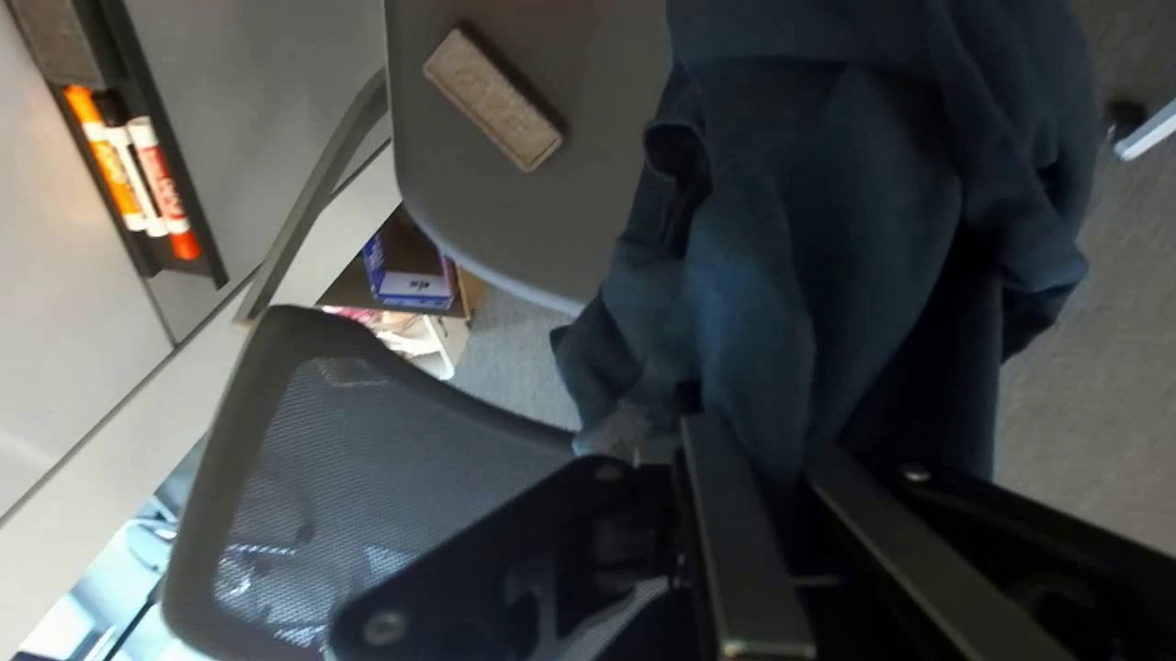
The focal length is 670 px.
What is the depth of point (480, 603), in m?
0.085
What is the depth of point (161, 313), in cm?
64.3
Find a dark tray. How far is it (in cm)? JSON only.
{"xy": [176, 163], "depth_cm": 52.5}
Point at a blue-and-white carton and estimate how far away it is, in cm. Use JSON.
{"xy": [409, 276], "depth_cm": 150.2}
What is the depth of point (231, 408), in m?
0.500
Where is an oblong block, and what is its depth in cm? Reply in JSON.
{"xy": [493, 101], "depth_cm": 58.2}
